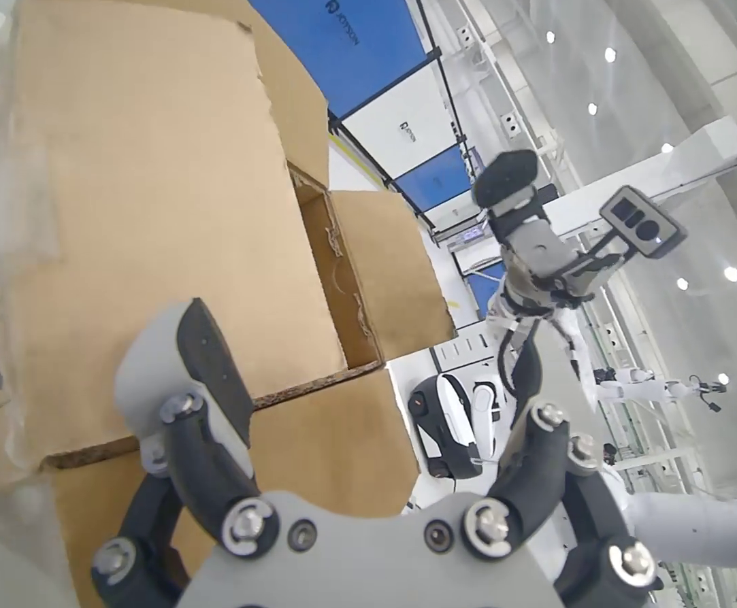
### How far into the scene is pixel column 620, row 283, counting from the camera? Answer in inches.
239.5 in, roughly.

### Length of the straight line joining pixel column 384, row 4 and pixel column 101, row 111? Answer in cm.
It comes to 274.1 cm.

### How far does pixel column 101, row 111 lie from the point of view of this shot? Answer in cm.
I'd estimate 15.4 cm.

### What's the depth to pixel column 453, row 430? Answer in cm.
It's 208.4 cm away.

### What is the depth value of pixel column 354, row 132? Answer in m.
Pixel column 354, row 132 sits about 3.173 m away.

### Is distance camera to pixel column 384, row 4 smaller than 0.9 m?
Nope.

